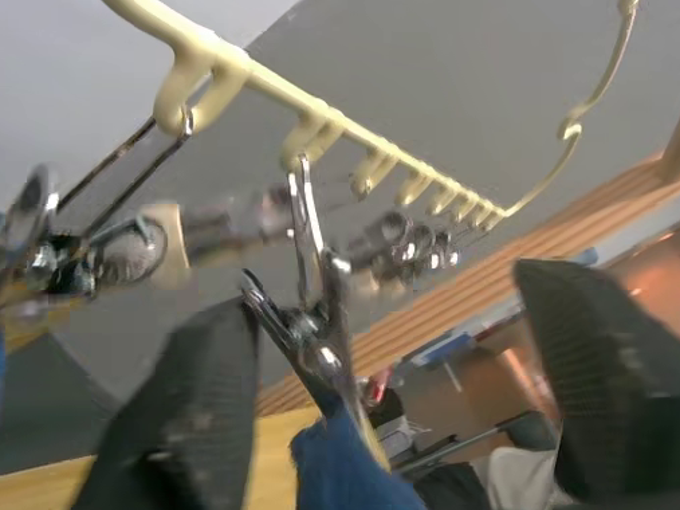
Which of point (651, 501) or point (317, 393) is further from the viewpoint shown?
point (317, 393)

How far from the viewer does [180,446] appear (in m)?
0.071

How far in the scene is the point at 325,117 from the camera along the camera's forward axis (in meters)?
0.182

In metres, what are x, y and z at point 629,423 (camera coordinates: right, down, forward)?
(0.038, 0.022, 0.069)

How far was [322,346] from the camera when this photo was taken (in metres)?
0.126

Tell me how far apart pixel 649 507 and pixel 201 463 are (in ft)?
0.181

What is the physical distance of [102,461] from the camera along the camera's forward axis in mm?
73

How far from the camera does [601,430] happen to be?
0.243ft

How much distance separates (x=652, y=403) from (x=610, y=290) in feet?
0.093

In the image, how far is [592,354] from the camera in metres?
0.080

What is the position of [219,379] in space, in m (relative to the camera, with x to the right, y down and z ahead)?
(-0.020, 0.020, 0.087)

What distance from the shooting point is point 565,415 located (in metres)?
0.084

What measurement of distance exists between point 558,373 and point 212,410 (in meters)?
0.056

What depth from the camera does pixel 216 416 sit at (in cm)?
8.1

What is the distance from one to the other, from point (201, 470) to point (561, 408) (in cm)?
5.7

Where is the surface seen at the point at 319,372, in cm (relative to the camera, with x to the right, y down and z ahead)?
(-0.5, 2.8, 12.7)

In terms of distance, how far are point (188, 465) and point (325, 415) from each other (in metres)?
0.064

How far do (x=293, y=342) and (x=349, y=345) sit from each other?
16 millimetres

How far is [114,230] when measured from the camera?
0.125 m
